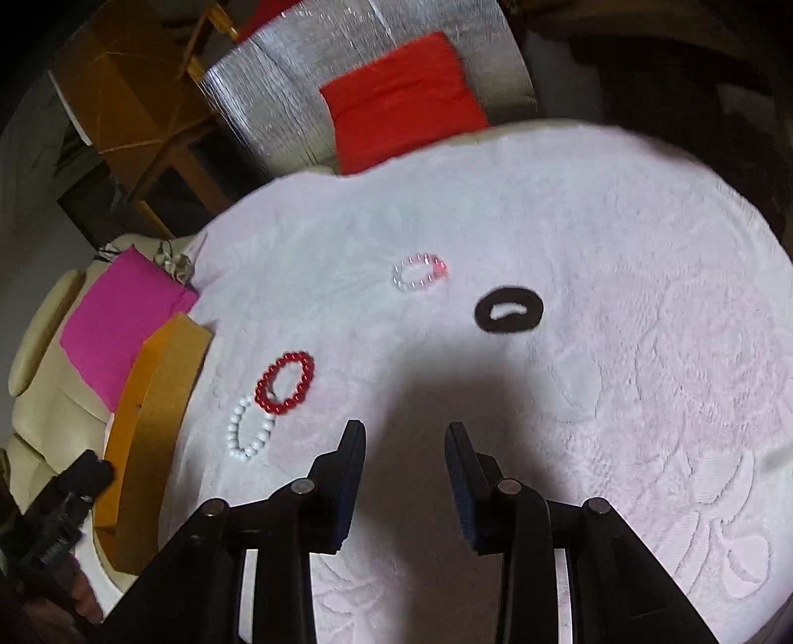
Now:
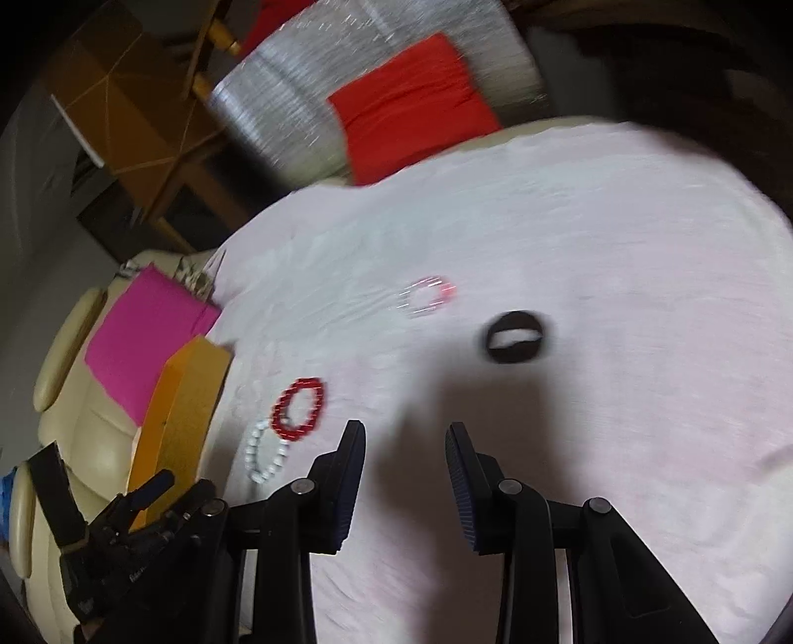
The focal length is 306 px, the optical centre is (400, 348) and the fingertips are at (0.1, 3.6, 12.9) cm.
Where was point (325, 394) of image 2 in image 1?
[313, 367]
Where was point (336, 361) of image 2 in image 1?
[325, 335]
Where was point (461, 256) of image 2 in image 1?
[454, 237]
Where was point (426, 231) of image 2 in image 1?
[418, 215]
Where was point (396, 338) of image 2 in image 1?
[388, 311]
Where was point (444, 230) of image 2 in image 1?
[436, 215]
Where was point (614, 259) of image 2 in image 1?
[602, 245]
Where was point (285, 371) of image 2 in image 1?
[270, 346]
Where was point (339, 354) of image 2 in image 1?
[328, 328]
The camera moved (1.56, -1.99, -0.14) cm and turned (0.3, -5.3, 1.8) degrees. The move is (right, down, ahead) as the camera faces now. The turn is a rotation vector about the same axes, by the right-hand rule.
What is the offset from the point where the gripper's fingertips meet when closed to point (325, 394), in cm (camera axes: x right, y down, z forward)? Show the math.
In image 1: (313, 367)
Lens distortion: small
With the camera's turn undone = (313, 367) rotated by (-0.3, 5.3, -1.8) degrees = (344, 370)
Shift in y = 370 - 394 = -24 px
Pixels from centre = 370 - 348 = 22 px
Depth = (focal length × move down - pixels from centre × move ahead) / shift = (306 × (-1.99) - 22 × (-0.14)) / (-24) = (-608.94 - (-3.08)) / (-24) = -605.86 / (-24) = 25.2 cm
Right of the camera ≈ -6.4 cm
Down from the camera ≈ 3.9 cm
From the fingertips = (right, down, depth) - fingertips = (-6.4, 3.9, 25.2) - (0.1, 3.6, 12.9) = (-6.5, 0.3, 12.3) cm
Between the fingers? no
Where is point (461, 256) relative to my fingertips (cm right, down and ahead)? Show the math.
In image 1: (454, 237)
Lens distortion: too large to triangulate
Depth ≈ 26.2 cm
Right of the camera ≈ 5.5 cm
Down from the camera ≈ -8.3 cm
From the fingertips = (right, down, depth) - fingertips = (5.5, -8.3, 26.2) - (0.1, 3.6, 12.9) = (5.4, -11.9, 13.3) cm
Between the fingers? no
